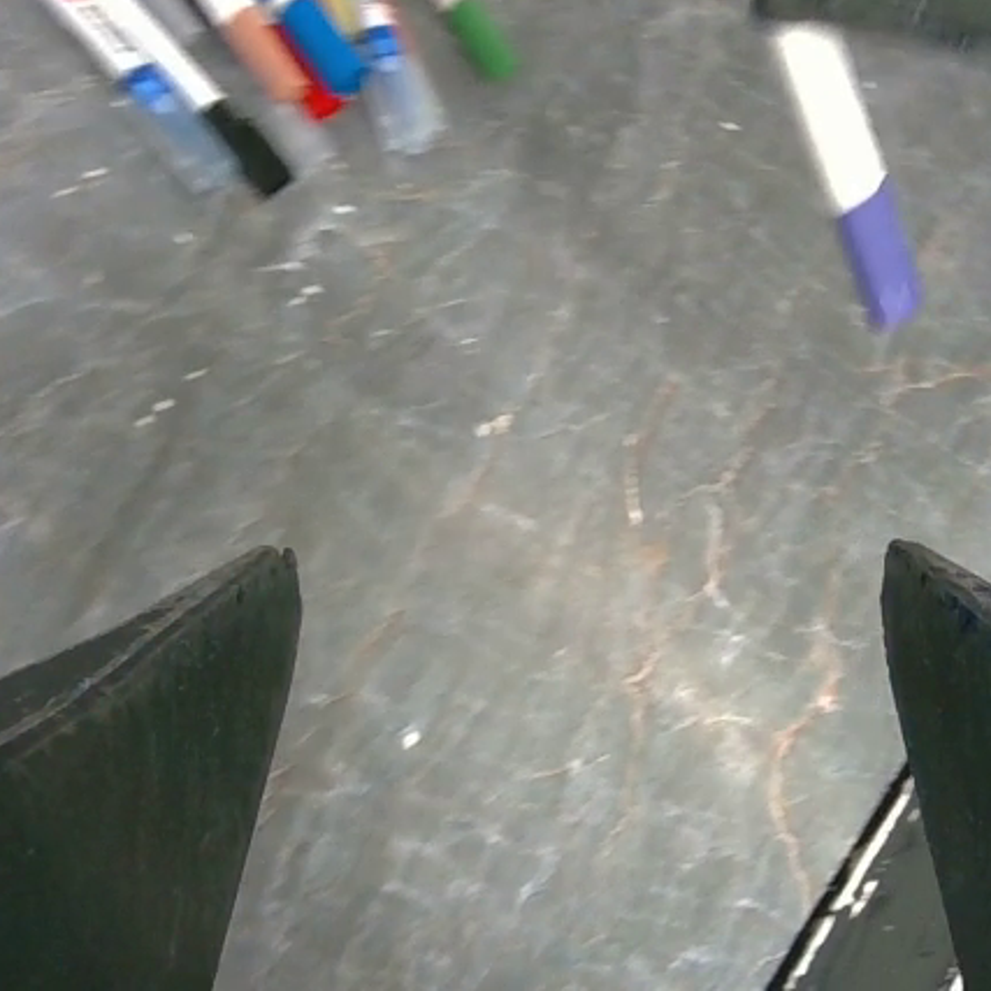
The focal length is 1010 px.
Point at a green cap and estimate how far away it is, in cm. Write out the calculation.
Position in the image: (476, 33)
Edges: (458, 4), (506, 77)
Apparent span = √((506 - 458)² + (77 - 4)²) = 87 px
True span ≈ 3.1 cm
Depth = focal length × true span / apparent span = 1010 × 3.1 / 87 = 36.0 cm
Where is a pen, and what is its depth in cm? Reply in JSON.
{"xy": [196, 156], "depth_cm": 32.3}
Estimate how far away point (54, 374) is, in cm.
30.3
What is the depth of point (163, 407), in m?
0.313
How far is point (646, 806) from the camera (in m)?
0.354
